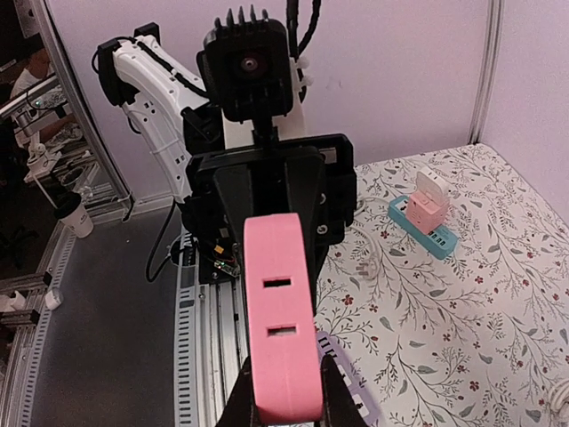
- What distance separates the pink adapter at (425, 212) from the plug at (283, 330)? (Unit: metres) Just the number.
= 0.49
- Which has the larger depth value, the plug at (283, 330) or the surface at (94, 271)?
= surface at (94, 271)
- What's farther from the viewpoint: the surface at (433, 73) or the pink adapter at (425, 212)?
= surface at (433, 73)
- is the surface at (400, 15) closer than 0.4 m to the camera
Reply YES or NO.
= NO.
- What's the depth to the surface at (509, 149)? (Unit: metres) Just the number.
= 0.67
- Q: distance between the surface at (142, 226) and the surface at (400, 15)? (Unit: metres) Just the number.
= 0.78
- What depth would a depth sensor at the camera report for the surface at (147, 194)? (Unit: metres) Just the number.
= 0.76
